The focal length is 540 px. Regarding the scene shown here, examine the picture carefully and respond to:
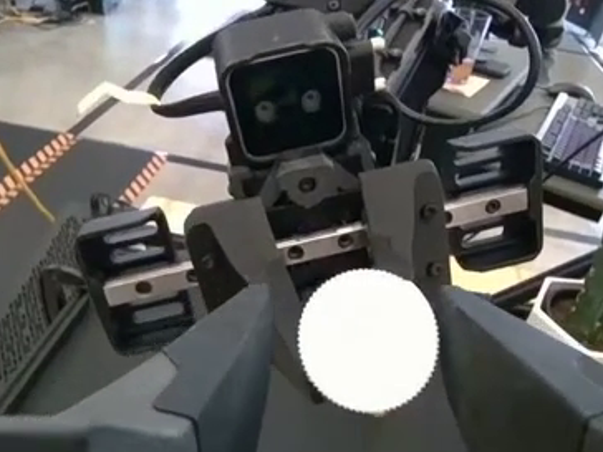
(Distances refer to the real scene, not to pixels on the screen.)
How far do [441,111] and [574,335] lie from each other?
0.548m

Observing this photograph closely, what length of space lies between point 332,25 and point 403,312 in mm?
144

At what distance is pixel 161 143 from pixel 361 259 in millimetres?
2775

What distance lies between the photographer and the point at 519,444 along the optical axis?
0.073 m

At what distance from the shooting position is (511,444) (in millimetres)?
75

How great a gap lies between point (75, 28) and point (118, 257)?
446.2 cm

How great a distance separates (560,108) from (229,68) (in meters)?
1.277

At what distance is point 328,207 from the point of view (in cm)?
21.4

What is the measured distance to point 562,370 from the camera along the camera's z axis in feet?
0.226

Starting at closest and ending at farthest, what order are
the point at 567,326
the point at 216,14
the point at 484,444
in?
the point at 484,444 → the point at 567,326 → the point at 216,14

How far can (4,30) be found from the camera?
3867 millimetres

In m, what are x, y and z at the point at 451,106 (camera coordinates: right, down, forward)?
(0.293, -0.233, 1.044)

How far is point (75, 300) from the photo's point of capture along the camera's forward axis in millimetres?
701

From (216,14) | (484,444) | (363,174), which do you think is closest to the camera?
(484,444)

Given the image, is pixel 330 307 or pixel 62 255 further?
pixel 62 255

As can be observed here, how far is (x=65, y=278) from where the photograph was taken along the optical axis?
2.349 feet

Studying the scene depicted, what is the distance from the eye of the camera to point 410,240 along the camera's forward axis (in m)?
0.183

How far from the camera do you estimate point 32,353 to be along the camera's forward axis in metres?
0.628

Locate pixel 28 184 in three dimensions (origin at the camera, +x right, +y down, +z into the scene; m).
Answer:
(-1.215, -0.185, 2.392)

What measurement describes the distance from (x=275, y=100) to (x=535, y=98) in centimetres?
129.4

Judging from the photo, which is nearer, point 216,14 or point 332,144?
point 332,144

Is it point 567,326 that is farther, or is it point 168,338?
point 567,326

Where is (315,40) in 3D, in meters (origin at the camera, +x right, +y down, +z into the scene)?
(0.005, -0.068, 0.196)
